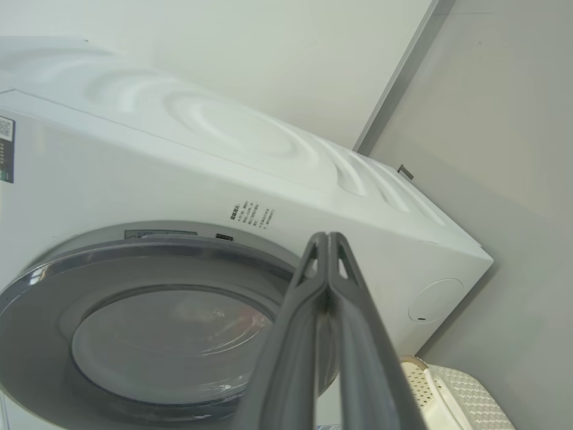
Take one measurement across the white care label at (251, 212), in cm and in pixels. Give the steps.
Actual span: about 4.2 cm
Endpoints: (233, 207), (271, 219)
Apparent span = sqrt((271 - 233)^2 + (219 - 207)^2) = 40 px
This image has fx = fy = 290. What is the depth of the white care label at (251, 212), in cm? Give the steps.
Distance = focal length * actual span / apparent span = 290 * 4.2 / 40 = 30.4 cm
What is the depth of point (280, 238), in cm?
34.1
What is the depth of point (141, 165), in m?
0.275
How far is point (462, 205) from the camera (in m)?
0.604
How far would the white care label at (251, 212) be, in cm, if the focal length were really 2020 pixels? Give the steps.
Distance = focal length * actual span / apparent span = 2020 * 4.2 / 40 = 212.1 cm
